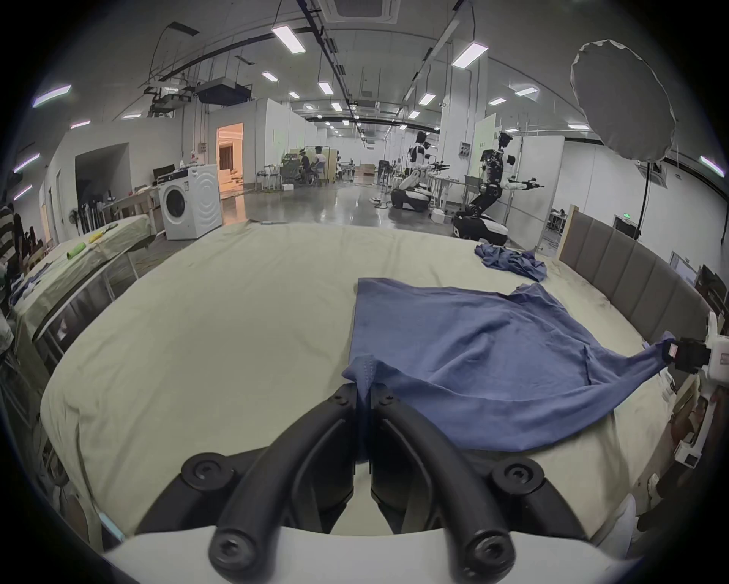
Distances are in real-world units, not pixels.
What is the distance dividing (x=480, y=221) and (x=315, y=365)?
2.627 meters

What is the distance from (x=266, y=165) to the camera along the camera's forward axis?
211.05 inches

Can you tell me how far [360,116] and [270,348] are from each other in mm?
7871

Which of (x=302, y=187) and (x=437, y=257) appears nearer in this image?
(x=437, y=257)

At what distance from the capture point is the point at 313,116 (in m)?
5.463

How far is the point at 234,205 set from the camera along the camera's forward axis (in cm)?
379.6

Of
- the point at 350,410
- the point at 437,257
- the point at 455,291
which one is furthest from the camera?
the point at 437,257

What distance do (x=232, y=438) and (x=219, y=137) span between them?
832.8cm

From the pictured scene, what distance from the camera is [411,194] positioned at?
3663mm

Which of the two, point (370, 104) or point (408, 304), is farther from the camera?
point (370, 104)

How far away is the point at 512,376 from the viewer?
0.871ft

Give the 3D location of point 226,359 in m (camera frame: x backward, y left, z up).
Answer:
(-0.278, 0.213, -0.101)

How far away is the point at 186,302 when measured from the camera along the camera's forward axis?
1.233ft

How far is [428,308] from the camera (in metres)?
0.423

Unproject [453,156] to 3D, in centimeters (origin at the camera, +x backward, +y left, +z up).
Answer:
(-478.4, -240.1, 371.2)

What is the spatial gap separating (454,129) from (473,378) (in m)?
6.555

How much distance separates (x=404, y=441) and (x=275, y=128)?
24.936ft

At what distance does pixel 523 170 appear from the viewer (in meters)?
2.354

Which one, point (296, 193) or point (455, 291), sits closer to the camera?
point (455, 291)

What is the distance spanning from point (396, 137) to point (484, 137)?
362.5cm

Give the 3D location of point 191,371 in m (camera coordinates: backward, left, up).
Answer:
(-0.242, 0.262, -0.118)

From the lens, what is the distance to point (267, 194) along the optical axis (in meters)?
4.894

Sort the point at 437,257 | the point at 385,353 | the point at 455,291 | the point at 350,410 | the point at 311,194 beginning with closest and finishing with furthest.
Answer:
the point at 350,410 → the point at 385,353 → the point at 455,291 → the point at 437,257 → the point at 311,194
